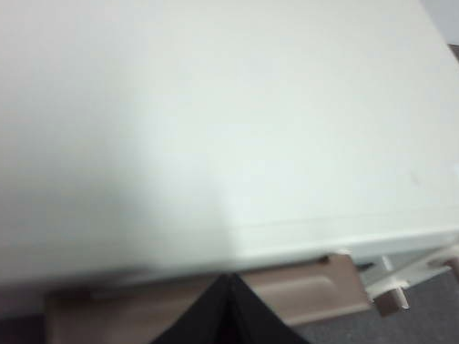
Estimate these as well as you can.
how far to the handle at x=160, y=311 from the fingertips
3.8 cm in a straight line.
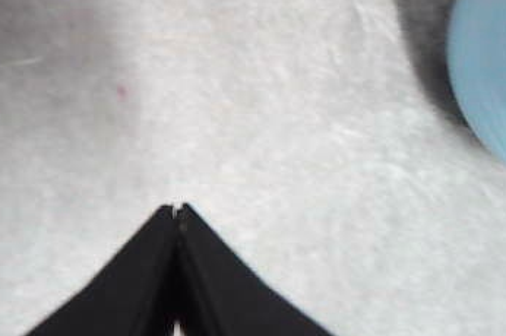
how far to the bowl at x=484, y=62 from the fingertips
13.6 cm in a straight line.
